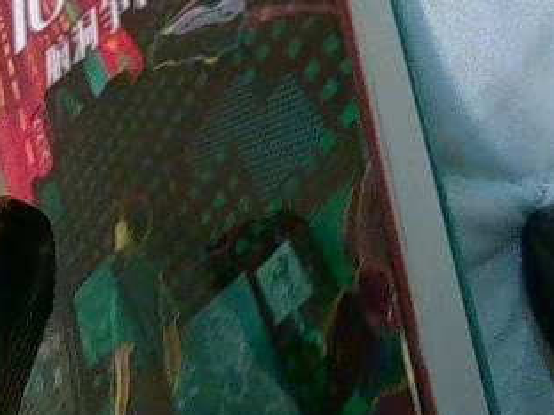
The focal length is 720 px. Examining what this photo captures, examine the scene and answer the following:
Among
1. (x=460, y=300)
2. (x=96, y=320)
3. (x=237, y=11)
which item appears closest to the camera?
(x=460, y=300)

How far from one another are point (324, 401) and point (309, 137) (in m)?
0.034

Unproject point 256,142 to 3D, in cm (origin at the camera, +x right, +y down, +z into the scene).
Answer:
(-0.3, -1.0, 10.6)

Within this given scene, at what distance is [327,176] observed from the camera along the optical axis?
9.5 cm

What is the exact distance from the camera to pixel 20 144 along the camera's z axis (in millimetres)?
169

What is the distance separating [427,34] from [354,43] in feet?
0.056

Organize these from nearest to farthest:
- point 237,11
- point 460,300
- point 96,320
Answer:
1. point 460,300
2. point 237,11
3. point 96,320

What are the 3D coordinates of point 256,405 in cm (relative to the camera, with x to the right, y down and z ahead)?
(-0.3, 2.8, 10.4)

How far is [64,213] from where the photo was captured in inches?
5.91

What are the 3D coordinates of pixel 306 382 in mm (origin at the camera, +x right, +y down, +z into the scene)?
(4, 23, 96)

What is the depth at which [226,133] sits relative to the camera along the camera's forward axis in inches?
4.41

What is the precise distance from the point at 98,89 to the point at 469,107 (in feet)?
0.250

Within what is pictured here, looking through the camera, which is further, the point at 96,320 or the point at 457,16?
the point at 96,320

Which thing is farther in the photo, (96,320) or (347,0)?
(96,320)

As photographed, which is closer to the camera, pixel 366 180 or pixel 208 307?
pixel 366 180

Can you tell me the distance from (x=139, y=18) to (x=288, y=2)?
0.042m

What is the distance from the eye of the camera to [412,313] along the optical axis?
85 mm

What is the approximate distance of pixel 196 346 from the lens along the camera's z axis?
0.115 metres

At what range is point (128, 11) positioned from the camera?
137 mm

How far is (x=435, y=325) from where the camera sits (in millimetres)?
86

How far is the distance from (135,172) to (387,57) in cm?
5.7

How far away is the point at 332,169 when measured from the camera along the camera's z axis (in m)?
0.094

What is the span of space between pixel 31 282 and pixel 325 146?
4.3 centimetres
